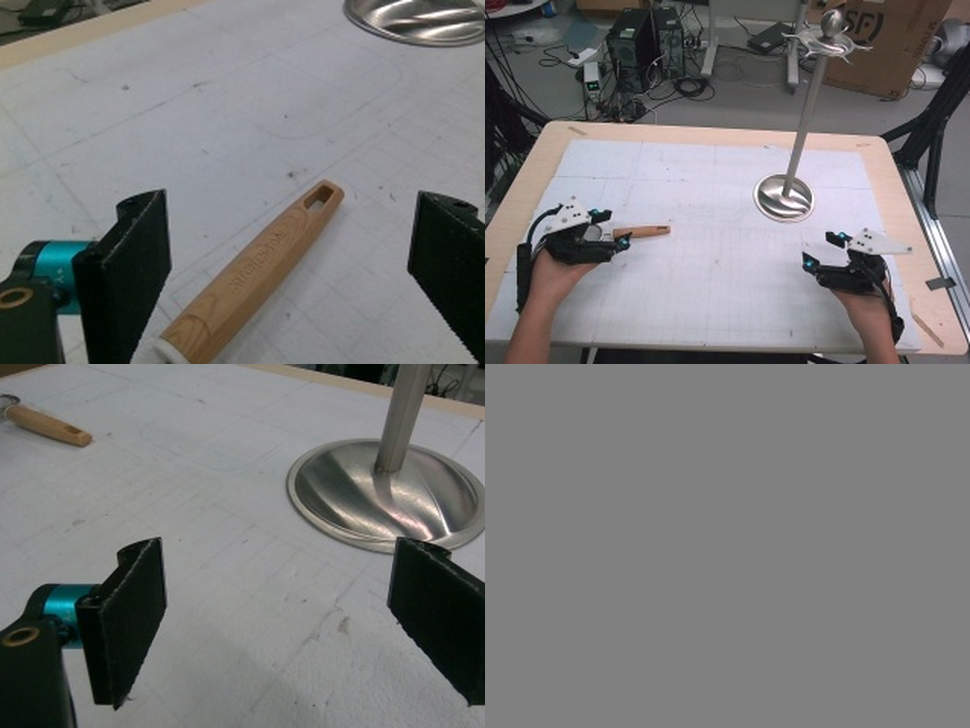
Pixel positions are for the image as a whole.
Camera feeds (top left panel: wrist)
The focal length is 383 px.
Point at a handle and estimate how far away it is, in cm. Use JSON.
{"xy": [259, 271], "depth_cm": 16.4}
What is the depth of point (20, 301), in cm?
6.3
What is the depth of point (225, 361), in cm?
15.6
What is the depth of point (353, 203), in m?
0.21
